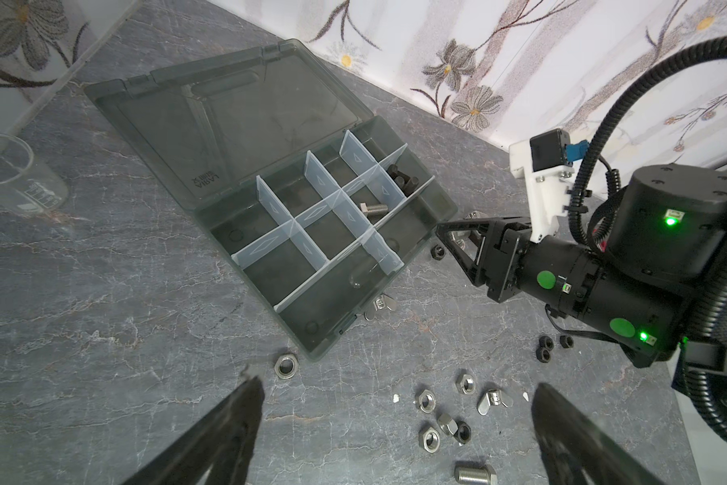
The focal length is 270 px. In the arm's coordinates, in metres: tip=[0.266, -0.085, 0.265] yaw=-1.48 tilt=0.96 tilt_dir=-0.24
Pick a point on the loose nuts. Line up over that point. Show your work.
Loose nuts: pixel (426, 399)
Spot straight below the gripper: (298, 379)
Offset right in the picture ≈ 0.163 m
Offset up in the picture ≈ -0.026 m
Picture right, in the arm's axes = (cos(yaw), sin(yaw)) = (cos(-1.48), sin(-1.48)) = (0.091, -0.996)
Picture up, in the arm's axes = (-sin(yaw), cos(yaw)) = (0.996, 0.091)
Move = offset right * picture right + offset up * picture up = 0.163 * (0.091, -0.996) + (-0.026) * (0.996, 0.091) = (-0.011, -0.165) m
Goal = tip + move = (0.266, -0.085) + (-0.011, -0.165) = (0.255, -0.250) m
Length of the move = sqrt((-0.011)^2 + (-0.165)^2) = 0.165 m
Lined up to begin with (within 0.02 m)? 0.165 >= 0.02, so no
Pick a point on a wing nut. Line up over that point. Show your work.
Wing nut: pixel (493, 401)
Spot straight below the gripper: (298, 379)
Offset right in the picture ≈ 0.263 m
Offset up in the picture ≈ -0.031 m
Picture right, in the arm's axes = (cos(yaw), sin(yaw)) = (cos(-1.48), sin(-1.48)) = (0.091, -0.996)
Picture up, in the arm's axes = (-sin(yaw), cos(yaw)) = (0.996, 0.091)
Move = offset right * picture right + offset up * picture up = 0.263 * (0.091, -0.996) + (-0.031) * (0.996, 0.091) = (-0.007, -0.265) m
Goal = tip + move = (0.266, -0.085) + (-0.007, -0.265) = (0.259, -0.350) m
Length of the move = sqrt((-0.007)^2 + (-0.265)^2) = 0.265 m
Lined up to begin with (within 0.02 m)? 0.265 >= 0.02, so no
